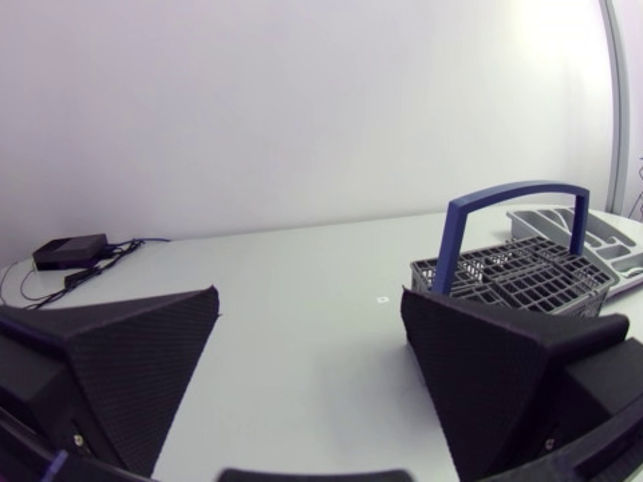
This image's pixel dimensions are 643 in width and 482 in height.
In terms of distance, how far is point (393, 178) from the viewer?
0.801 meters

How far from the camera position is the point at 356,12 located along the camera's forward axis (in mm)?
614

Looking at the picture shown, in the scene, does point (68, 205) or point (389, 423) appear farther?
point (68, 205)

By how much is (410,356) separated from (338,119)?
589 mm

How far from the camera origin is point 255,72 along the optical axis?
649mm

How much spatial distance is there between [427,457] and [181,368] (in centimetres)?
25.7

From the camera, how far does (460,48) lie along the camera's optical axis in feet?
2.216

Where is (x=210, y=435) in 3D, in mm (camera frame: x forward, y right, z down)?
(252, -111, 204)

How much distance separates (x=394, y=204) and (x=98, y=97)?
0.895 meters

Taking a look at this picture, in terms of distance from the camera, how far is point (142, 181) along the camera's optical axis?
709mm

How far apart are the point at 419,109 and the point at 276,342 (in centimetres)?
68.1

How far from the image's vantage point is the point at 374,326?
41.5cm

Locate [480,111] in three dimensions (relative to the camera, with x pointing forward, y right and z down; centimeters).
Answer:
(75.5, 47.6, -37.5)

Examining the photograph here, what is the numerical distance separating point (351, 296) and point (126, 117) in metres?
0.714

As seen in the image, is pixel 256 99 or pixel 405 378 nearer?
pixel 405 378

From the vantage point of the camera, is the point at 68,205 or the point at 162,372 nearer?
the point at 162,372

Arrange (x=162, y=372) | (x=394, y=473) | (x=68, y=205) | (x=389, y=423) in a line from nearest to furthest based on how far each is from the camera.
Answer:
(x=162, y=372)
(x=394, y=473)
(x=389, y=423)
(x=68, y=205)

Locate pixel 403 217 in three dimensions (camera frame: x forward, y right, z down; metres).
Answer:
(0.823, 0.230, -0.063)

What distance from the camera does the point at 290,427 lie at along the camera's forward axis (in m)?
0.267

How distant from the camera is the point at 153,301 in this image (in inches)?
2.79

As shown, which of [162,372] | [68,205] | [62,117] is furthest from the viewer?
[68,205]

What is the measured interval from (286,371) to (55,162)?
902 millimetres

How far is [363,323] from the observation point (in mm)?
423
